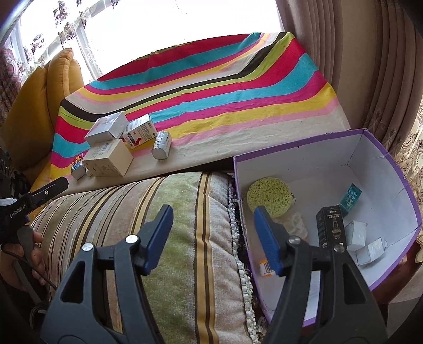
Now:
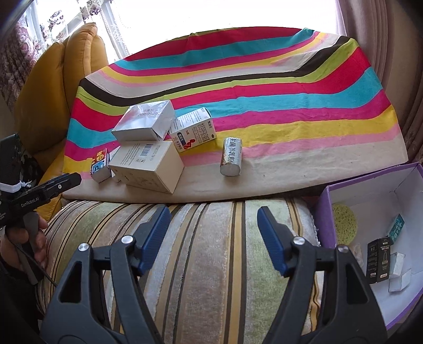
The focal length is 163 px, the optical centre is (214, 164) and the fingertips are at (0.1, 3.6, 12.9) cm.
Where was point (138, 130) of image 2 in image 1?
[100, 134]
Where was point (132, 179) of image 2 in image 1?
[98, 169]
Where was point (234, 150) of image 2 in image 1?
[161, 139]
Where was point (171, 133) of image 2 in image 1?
[123, 134]
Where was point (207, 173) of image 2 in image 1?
[147, 160]
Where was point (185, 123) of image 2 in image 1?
[133, 126]
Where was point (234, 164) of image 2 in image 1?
[159, 148]
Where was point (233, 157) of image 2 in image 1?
[159, 143]
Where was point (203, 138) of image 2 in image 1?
[147, 136]
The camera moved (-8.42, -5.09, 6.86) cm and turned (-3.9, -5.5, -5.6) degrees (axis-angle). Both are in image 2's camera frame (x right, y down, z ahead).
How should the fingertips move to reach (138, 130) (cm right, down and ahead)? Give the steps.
In image 1: (100, 134)
Lens distortion: too large to triangulate
Depth by eye ≈ 20.5 cm
Right of the camera ≈ -10.5 cm
Down from the camera ≈ -4.8 cm
From the fingertips = (right, down, depth) - fingertips = (-10.5, -4.8, 20.5) - (0.1, 3.6, 12.9) = (-10.6, -8.4, 7.6) cm
Would closing now pinch that exact spot? no
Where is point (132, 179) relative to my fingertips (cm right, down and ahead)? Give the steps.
In image 1: (98, 169)
Lens distortion: too large to triangulate
Depth by eye ≈ 21.1 cm
Right of the camera ≈ -11.6 cm
Down from the camera ≈ 2.1 cm
From the fingertips = (right, down, depth) - fingertips = (-11.6, 2.1, 21.1) - (0.1, 3.6, 12.9) = (-11.7, -1.5, 8.2) cm
Would closing now pinch that exact spot? no
